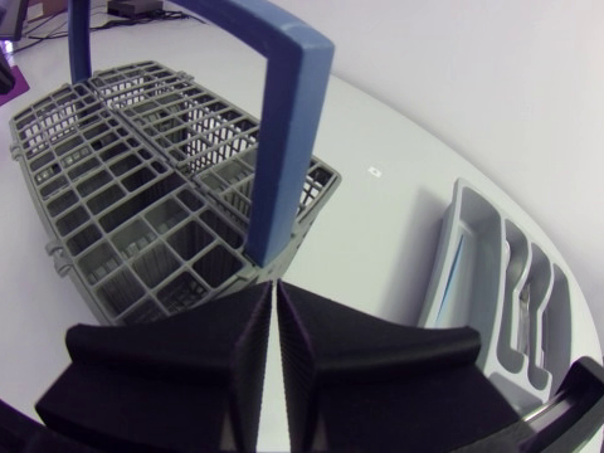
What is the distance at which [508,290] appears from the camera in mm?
308

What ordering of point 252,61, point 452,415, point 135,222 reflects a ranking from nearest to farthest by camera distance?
point 452,415 < point 135,222 < point 252,61

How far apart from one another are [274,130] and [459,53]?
1.869 ft

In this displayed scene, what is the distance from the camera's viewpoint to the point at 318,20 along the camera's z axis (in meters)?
0.54

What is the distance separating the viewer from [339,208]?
1.080 ft

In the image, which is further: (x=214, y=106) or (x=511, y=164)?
(x=511, y=164)

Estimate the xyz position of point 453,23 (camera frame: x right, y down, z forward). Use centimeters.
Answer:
(30.6, -38.4, 39.2)

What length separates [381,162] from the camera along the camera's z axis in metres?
0.42

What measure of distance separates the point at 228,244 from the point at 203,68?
1.620 ft

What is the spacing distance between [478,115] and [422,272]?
40.1 cm

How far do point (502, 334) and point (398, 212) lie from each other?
21.3 cm

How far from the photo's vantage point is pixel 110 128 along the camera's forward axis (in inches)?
5.15

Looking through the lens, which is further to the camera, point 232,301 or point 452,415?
point 232,301

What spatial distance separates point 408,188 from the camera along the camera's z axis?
1.303 feet

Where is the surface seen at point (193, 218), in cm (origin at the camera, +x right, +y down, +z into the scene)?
(-4.7, -0.3, 11.9)

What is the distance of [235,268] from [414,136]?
51.1 centimetres

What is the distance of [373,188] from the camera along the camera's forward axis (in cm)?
37.1

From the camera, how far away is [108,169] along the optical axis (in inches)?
4.70

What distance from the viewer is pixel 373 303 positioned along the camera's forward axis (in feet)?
0.86

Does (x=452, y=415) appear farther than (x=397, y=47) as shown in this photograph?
No

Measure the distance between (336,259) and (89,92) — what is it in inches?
10.32

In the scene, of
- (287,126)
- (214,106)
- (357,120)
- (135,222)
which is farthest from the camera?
(357,120)

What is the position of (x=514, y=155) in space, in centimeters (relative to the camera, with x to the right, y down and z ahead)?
(45.8, -14.2, 47.5)
